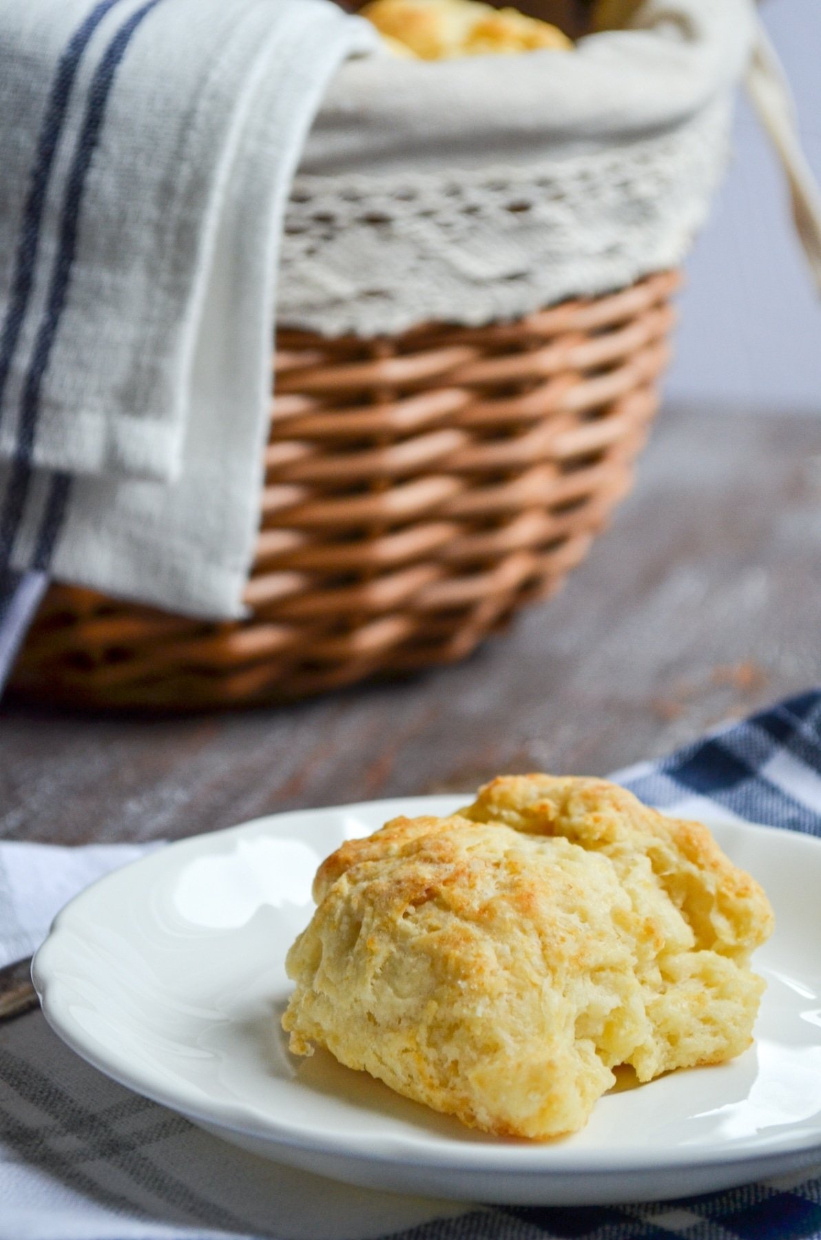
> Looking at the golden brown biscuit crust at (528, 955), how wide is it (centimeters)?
About 9.1 cm, judging by the image.
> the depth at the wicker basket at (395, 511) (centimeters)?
About 62.8 cm.
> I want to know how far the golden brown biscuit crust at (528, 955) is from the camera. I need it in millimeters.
Close to 417 mm.
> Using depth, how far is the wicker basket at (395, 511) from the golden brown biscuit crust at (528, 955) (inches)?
Best guess: 9.2 in.
